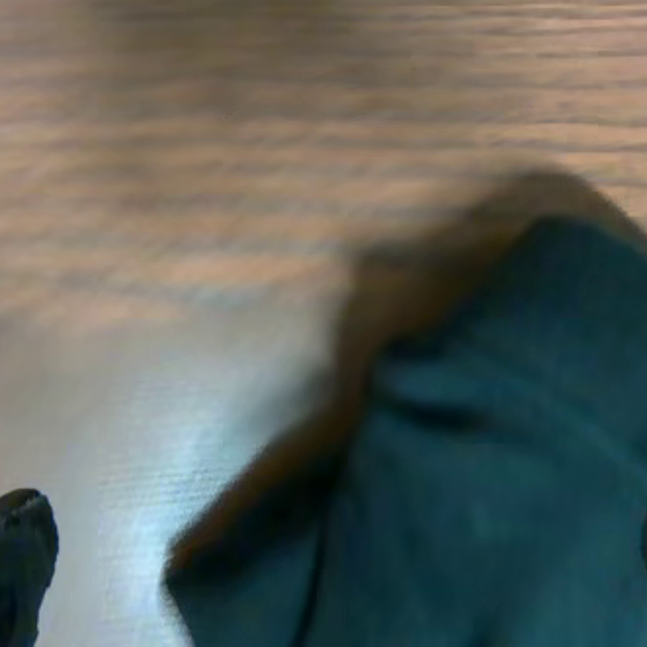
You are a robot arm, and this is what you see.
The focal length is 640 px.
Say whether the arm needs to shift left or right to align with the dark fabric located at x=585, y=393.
right

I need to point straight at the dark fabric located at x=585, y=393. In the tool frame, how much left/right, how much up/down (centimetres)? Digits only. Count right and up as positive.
[7.2, -4.1]

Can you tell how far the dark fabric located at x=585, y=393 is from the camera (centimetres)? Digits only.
19.5

